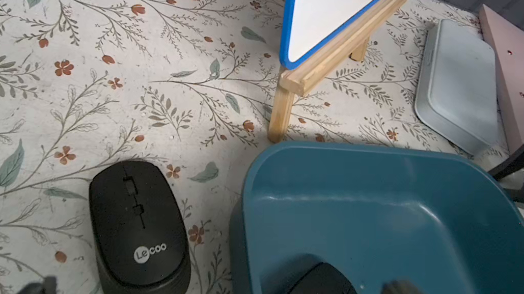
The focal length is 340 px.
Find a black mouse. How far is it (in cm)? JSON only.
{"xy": [137, 217], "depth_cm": 22.4}
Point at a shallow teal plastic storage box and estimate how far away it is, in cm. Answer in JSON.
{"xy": [391, 213], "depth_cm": 31.5}
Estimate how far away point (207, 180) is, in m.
0.285
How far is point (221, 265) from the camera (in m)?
0.252
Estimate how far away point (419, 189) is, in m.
0.314
